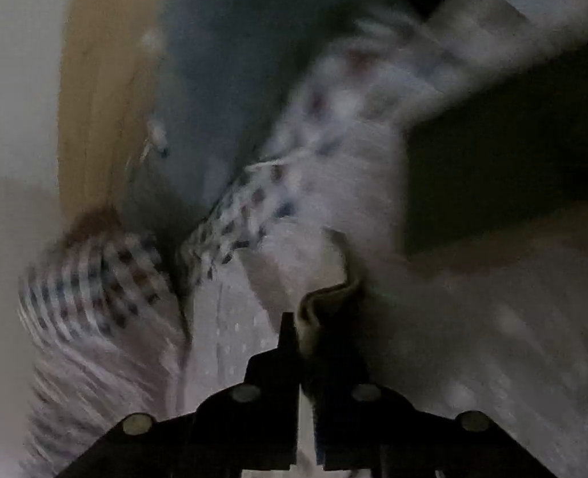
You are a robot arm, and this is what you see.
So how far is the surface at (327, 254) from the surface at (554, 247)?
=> 15.0 centimetres.
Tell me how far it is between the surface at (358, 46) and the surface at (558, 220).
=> 19.4 centimetres.
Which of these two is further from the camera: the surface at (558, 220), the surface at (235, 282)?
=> The surface at (235, 282).
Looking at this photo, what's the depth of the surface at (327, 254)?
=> 22.8 centimetres.
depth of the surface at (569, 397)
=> 7.2 centimetres.
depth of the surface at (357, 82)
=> 22.1 centimetres.
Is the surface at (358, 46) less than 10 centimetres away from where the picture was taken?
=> No.
